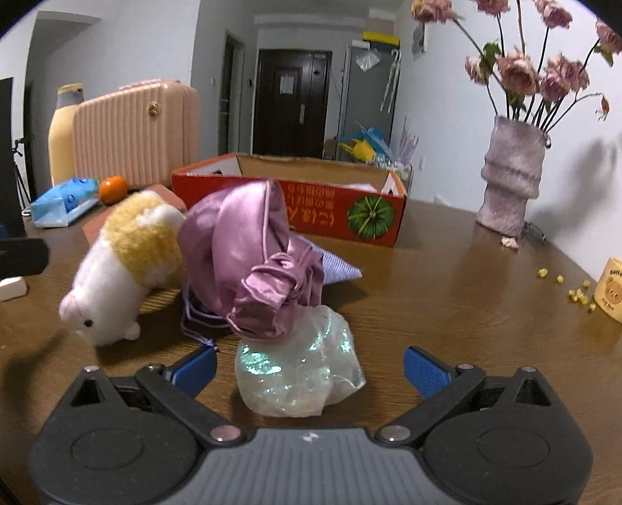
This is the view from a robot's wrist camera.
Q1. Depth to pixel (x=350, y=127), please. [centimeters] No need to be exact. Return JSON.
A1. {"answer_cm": 270}

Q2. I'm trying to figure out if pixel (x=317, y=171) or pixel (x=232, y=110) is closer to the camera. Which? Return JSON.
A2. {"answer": "pixel (x=317, y=171)"}

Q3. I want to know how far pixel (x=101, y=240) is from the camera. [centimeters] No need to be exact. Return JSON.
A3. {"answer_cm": 16}

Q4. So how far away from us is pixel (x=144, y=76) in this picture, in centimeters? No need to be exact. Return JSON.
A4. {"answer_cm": 200}

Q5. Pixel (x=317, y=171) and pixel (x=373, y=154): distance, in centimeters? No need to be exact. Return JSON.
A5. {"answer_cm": 211}

